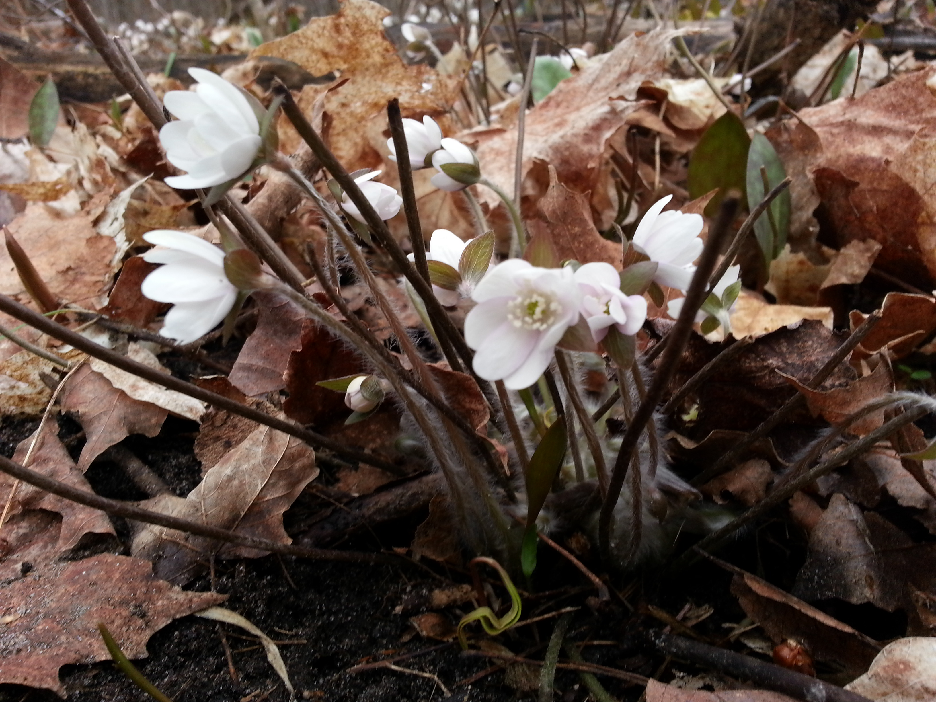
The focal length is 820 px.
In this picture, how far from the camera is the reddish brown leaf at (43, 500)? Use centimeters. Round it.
21 centimeters

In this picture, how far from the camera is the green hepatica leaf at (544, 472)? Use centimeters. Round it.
17 centimeters

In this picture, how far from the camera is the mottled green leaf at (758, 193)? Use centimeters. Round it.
27 centimeters

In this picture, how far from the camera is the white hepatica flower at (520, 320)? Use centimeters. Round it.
14 centimeters

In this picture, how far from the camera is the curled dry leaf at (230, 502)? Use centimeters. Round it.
21 centimeters

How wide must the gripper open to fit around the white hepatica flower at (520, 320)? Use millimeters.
22 millimeters

